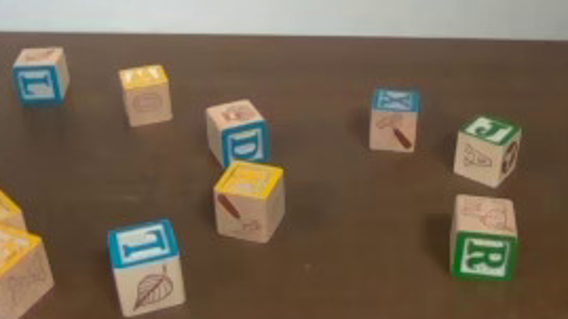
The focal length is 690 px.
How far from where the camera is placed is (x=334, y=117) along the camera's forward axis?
1.636 feet

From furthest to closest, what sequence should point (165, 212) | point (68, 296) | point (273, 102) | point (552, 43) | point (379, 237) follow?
point (552, 43)
point (273, 102)
point (165, 212)
point (379, 237)
point (68, 296)

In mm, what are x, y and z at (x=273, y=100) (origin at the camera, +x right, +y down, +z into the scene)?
(-7, -45, 523)

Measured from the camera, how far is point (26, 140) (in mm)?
479

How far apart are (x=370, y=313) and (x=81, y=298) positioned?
0.143 meters

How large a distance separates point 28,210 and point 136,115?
0.352 ft

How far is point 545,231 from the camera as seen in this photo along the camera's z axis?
0.382m

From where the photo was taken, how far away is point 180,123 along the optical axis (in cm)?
49.4

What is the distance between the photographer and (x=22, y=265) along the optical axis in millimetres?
333

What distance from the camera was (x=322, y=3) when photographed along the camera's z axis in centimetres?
60.9

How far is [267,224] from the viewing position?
0.374m

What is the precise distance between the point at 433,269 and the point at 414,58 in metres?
0.268

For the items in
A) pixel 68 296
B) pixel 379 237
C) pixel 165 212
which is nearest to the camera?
pixel 68 296

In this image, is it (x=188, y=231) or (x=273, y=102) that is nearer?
(x=188, y=231)

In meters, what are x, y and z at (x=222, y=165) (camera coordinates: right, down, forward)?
(-0.039, 0.004, 0.447)

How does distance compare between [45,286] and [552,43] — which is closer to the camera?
[45,286]

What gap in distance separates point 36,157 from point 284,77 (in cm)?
19.7

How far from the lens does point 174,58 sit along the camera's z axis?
1.934 ft

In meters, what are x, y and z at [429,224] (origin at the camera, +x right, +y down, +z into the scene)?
(0.084, 0.037, 0.391)

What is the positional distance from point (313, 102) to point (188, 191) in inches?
5.41

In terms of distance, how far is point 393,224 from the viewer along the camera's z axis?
39.2 cm

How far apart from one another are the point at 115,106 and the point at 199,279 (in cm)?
20.4

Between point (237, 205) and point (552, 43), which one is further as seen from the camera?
point (552, 43)
